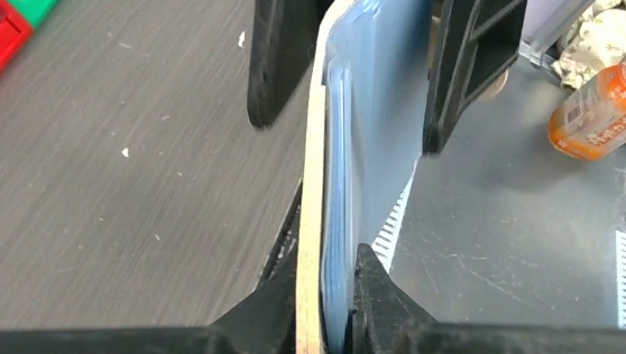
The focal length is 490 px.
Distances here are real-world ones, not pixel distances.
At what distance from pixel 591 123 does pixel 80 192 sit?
0.679m

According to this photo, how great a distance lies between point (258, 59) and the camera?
0.528ft

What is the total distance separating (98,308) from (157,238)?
88mm

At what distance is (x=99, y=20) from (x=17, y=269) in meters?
0.324

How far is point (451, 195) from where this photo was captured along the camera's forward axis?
0.650 metres

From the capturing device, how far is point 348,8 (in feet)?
0.396

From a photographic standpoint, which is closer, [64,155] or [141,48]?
[64,155]

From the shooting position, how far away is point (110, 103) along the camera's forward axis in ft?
1.868

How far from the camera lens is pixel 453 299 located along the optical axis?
574 millimetres

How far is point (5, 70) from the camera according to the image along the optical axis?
21.67 inches

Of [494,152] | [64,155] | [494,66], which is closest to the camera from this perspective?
[494,66]

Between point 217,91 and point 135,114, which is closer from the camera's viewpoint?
point 135,114

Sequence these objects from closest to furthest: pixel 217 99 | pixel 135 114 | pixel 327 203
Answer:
pixel 327 203
pixel 135 114
pixel 217 99

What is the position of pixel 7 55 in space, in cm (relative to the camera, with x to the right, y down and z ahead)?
(-32.1, -12.8, 52.6)

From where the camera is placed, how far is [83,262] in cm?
47.8

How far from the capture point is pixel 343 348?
98mm

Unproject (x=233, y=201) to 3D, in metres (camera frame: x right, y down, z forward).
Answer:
(-0.089, 0.028, 0.556)

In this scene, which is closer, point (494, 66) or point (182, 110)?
point (494, 66)

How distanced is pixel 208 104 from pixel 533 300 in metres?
0.483

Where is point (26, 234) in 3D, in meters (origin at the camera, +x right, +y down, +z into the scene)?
(-0.274, 0.056, 0.475)

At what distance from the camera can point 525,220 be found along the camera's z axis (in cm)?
66.8

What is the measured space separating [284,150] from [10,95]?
0.997 feet

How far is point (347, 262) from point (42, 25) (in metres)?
0.623
